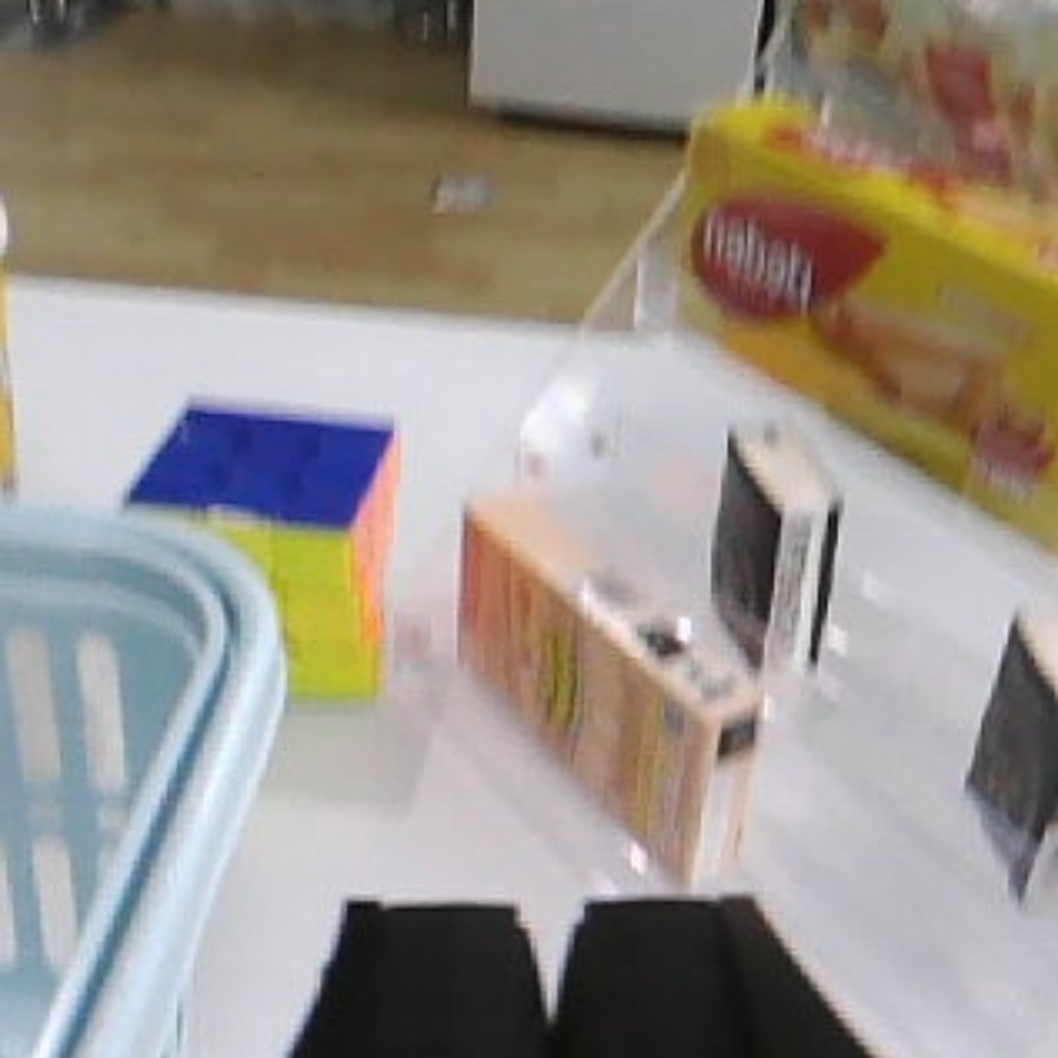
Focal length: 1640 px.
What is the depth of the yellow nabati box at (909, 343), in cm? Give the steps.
Actual size ≈ 8.5 cm
Edges: (871, 434), (975, 188)
Size in pixels = √((975 - 871)² + (434 - 188)²) = 267 px
Depth = focal length × actual size / size in pixels = 1640 × 8.5 / 267 = 52.2 cm
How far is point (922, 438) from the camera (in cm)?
53.6
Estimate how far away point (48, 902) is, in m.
0.487
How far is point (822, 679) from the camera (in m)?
0.557
